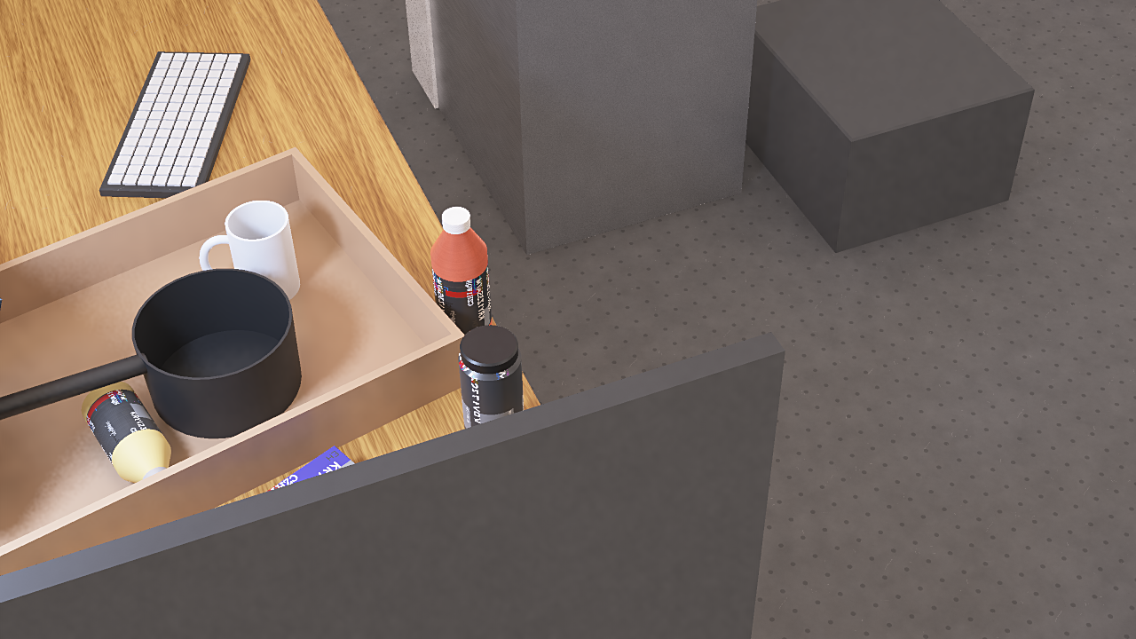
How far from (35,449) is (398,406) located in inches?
15.28

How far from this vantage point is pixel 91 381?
160.9 cm

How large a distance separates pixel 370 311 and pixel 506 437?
83.4 centimetres

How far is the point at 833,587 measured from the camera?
95.42 inches

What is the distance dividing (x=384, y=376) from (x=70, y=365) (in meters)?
0.38

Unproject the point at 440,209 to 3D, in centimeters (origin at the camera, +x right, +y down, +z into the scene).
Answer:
(-25.0, -21.7, 308.1)

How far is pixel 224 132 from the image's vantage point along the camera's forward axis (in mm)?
2063

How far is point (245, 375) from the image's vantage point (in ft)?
5.35

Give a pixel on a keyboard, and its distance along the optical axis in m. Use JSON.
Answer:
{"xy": [176, 124], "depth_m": 2.059}

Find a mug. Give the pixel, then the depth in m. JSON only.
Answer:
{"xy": [259, 243], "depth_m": 1.761}

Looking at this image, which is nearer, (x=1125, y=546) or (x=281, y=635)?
(x=281, y=635)

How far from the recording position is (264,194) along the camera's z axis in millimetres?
1930

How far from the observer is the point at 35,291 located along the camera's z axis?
1.82 metres

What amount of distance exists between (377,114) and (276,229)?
1.072 ft

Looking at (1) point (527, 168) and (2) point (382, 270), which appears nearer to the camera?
(2) point (382, 270)

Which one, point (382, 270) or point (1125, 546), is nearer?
point (382, 270)

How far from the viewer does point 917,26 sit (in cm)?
303.0

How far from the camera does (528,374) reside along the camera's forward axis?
9.045 ft

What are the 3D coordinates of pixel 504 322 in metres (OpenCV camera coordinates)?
(-0.115, 0.006, 2.851)
